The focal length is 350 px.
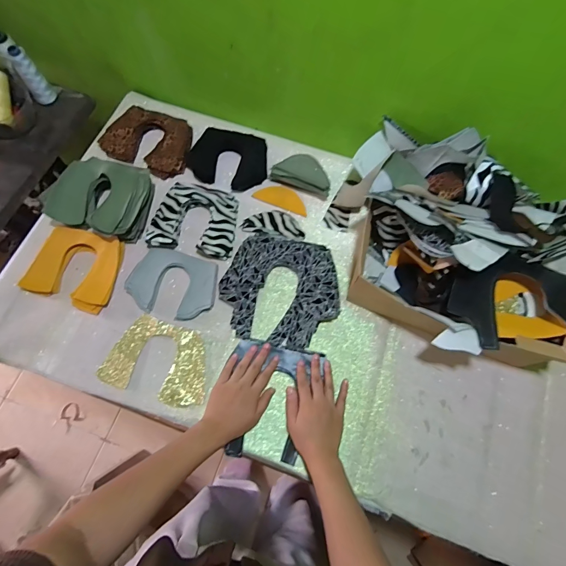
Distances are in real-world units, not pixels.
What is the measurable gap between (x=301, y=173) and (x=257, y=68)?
200mm

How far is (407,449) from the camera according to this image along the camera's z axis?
537 mm

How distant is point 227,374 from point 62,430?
0.967 m

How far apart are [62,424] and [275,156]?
114.3 centimetres

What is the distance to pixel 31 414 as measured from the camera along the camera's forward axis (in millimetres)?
1186

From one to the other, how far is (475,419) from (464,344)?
155 mm

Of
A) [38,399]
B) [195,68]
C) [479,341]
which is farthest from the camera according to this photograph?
[38,399]

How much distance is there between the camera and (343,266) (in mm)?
642

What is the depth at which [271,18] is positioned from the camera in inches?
21.15

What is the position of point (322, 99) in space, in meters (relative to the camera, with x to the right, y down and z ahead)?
(0.072, -0.340, 0.643)

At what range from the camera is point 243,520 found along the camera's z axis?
0.839m

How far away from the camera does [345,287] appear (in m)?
0.631

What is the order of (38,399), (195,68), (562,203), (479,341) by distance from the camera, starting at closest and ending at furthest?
(479,341) < (562,203) < (195,68) < (38,399)

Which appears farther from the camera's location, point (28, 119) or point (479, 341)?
point (28, 119)

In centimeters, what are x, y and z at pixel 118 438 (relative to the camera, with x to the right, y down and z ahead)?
(-56.3, 53.4, 118.6)

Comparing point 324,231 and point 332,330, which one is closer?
point 332,330

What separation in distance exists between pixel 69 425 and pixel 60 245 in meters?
0.841

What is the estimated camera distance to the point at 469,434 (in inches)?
21.15

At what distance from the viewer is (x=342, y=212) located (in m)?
0.679

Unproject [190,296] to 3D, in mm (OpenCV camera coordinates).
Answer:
(-164, 24, 612)

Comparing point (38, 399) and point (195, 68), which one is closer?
point (195, 68)

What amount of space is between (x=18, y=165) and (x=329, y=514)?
84.2 centimetres

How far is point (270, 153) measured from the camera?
2.358 feet
